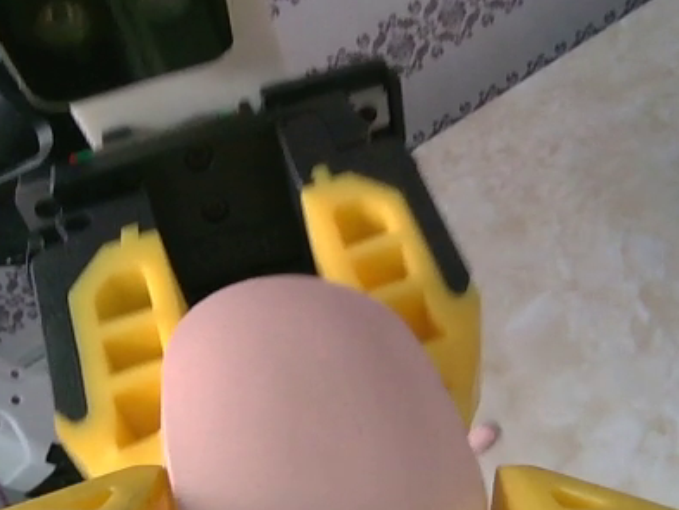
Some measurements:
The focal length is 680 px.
<question>On a slide of this picture viewed from its printed side, which way from the lid at x=315, y=445 is the tiny pink earbud at x=484, y=433, right or left?</question>
<answer>right</answer>
<question>Starting at the camera, which would the arm touch after the longer straight move, the lid at x=315, y=445 or the tiny pink earbud at x=484, y=433?</question>
<answer>the tiny pink earbud</answer>
<question>With x increasing toward the image's left edge, which of the lid at x=315, y=445 or the tiny pink earbud at x=484, y=433 has the larger x?</question>
<answer>the lid</answer>
<question>With two side-by-side cameras at this spot, which would have the bigger pixel offset between views: the tiny pink earbud at x=484, y=433 or the lid at x=315, y=445?</question>
<answer>the lid</answer>
